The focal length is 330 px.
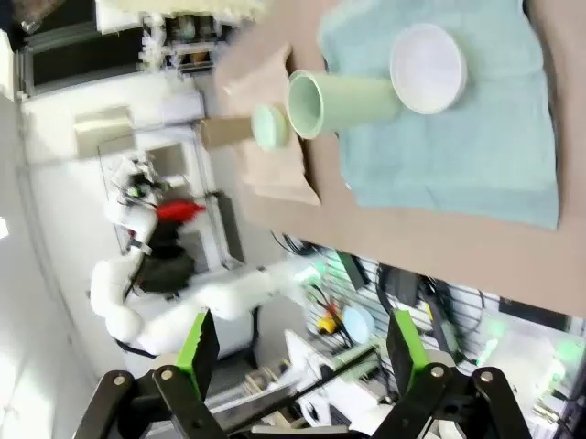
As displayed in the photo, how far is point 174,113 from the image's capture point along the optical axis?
3.76 m

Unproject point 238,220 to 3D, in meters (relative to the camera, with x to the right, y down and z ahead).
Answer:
(-0.686, -0.062, 4.031)

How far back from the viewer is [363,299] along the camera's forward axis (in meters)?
0.97

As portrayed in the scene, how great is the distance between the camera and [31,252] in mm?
2847

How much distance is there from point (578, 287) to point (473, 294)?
32.7 centimetres

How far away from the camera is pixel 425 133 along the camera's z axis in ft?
1.49

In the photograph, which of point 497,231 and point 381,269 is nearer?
point 497,231

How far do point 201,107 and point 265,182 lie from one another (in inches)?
135.48

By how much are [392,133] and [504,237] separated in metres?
0.24

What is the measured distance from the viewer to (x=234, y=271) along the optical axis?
4.63 m

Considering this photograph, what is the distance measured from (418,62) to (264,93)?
0.51 m

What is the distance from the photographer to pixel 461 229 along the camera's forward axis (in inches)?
17.99

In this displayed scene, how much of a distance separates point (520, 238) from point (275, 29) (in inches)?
27.06

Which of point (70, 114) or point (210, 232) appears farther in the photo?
point (210, 232)

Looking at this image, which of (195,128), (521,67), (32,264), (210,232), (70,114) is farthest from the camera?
(210,232)

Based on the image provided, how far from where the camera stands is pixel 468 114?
0.38 m

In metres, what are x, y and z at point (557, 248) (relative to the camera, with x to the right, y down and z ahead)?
(0.327, 0.028, 0.326)

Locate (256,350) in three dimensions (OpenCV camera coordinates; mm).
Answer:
(-627, 2053, 5224)

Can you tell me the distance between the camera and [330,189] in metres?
0.73

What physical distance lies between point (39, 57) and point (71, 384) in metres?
3.73

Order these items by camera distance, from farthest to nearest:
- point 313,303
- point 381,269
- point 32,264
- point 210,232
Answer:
point 210,232, point 32,264, point 313,303, point 381,269

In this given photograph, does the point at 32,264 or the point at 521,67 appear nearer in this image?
the point at 521,67

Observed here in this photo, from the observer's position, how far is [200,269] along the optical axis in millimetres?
4500
